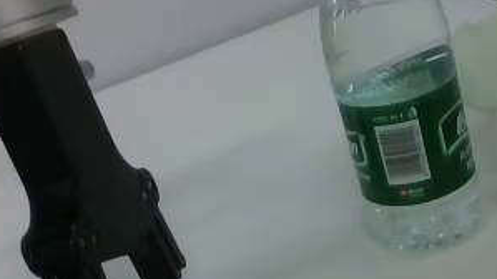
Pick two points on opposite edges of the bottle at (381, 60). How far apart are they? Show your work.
Real span ~ 5.6 cm
Opposite edges: (329, 71), (448, 48)
Span in pixels = sqrt((448 - 329)**2 + (71 - 48)**2) = 121 px
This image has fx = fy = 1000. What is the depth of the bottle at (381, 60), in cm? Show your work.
Depth = focal length * real span / span in pixels = 1000 * 5.6 / 121 = 46.3 cm
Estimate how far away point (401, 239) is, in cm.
50.5
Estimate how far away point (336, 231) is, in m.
0.547
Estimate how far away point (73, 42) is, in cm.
86.8
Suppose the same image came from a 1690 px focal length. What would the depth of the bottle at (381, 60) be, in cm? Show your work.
Depth = focal length * real span / span in pixels = 1690 * 5.6 / 121 = 78.2 cm
